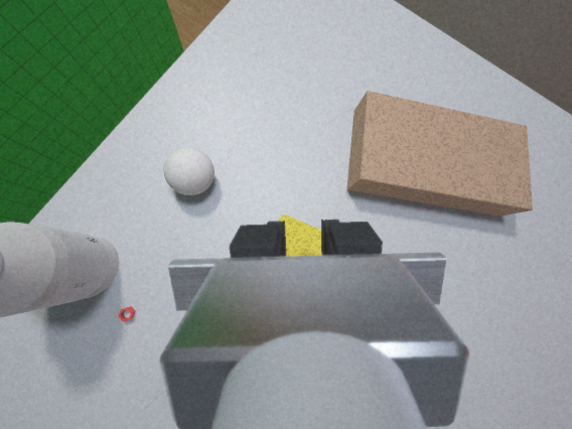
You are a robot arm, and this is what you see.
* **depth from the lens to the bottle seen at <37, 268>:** 14.8 centimetres
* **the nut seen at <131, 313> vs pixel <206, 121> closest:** the nut seen at <131, 313>
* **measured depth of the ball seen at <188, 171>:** 20.7 centimetres
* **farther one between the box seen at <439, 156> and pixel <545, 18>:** pixel <545, 18>
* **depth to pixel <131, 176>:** 23.9 centimetres
